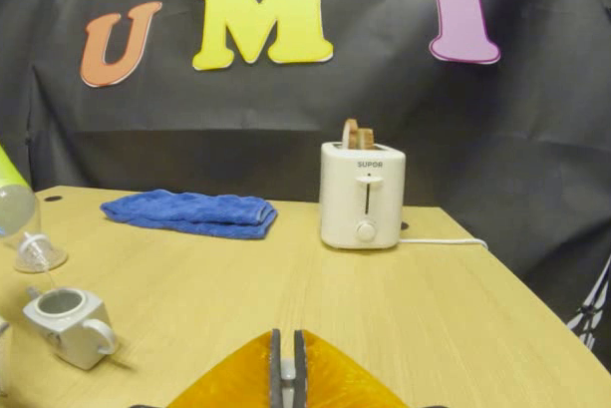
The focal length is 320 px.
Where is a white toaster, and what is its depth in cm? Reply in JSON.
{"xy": [363, 173], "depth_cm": 44.4}
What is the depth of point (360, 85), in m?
0.62
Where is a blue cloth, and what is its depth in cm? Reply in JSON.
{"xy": [234, 217], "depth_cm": 56.0}
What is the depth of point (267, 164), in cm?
72.9
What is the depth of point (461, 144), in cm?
60.4
